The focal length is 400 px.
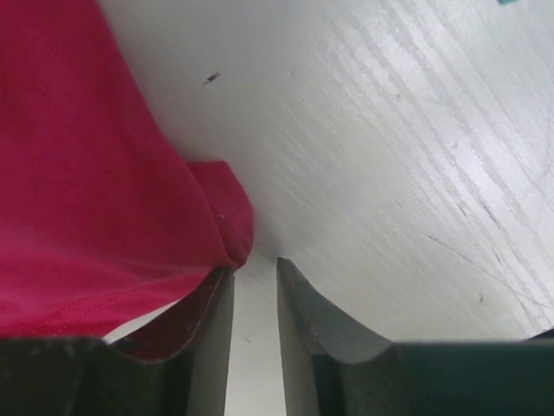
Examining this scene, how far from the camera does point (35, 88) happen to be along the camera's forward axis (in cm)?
11.3

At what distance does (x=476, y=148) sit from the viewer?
130mm

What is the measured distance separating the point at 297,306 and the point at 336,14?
0.249 ft

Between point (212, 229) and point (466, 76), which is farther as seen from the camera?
point (212, 229)

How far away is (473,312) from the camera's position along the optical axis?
0.577ft

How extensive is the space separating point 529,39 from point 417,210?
0.194 ft

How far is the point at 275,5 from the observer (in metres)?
0.104

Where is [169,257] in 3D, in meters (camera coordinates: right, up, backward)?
(-0.040, -0.019, -0.147)

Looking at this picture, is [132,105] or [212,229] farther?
[212,229]

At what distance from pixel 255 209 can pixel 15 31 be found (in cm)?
8.6

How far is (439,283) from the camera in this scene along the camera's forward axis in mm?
165

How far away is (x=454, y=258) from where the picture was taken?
0.517 ft

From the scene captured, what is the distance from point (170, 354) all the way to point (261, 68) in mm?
81

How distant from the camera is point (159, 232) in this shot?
0.471 ft

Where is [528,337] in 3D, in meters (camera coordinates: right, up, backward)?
(0.117, -0.060, -0.188)

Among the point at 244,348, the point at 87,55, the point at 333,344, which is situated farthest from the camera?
the point at 244,348

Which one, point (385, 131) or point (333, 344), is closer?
point (333, 344)

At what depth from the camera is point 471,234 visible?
15.1cm

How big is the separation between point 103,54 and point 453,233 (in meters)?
0.131

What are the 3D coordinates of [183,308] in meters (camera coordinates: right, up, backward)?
(-0.022, -0.024, -0.094)

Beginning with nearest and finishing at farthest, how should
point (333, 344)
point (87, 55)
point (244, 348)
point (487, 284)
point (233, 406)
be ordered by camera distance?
point (333, 344)
point (87, 55)
point (487, 284)
point (244, 348)
point (233, 406)

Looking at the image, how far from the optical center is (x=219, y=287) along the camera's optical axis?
0.113 m

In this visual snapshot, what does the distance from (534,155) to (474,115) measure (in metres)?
0.027
